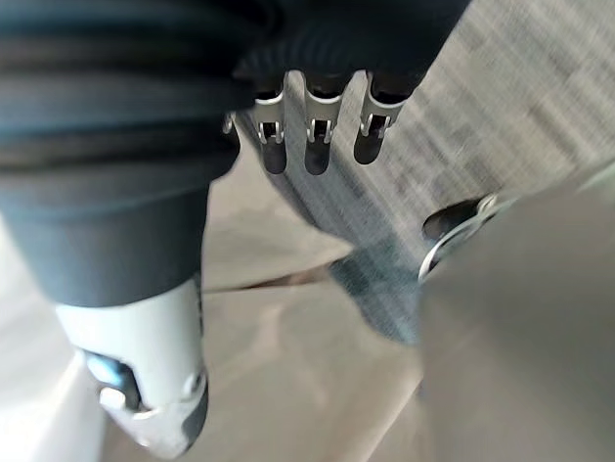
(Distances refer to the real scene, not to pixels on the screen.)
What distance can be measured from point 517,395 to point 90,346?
182 mm

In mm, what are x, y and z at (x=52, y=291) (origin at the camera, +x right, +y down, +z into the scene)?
(-51, 12, 57)

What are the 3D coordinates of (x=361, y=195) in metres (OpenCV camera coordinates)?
(0.107, -0.071, 0.596)

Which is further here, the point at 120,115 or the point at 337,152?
the point at 337,152

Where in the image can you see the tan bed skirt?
(285,368)

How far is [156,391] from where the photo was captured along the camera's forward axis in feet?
0.23

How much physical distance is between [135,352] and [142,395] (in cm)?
1.4

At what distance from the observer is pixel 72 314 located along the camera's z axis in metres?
0.06

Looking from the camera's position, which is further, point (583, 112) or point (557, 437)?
point (583, 112)

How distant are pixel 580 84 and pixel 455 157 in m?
0.21

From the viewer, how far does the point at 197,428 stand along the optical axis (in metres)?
0.09

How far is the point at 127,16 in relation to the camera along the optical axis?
0.04m

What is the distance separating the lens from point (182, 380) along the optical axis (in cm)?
7.3

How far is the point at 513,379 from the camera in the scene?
0.15m

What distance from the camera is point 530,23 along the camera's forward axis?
510mm

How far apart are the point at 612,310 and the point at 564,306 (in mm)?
20

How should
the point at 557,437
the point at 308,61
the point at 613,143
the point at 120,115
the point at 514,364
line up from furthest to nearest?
1. the point at 613,143
2. the point at 514,364
3. the point at 557,437
4. the point at 308,61
5. the point at 120,115

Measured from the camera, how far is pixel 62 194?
0.151 feet
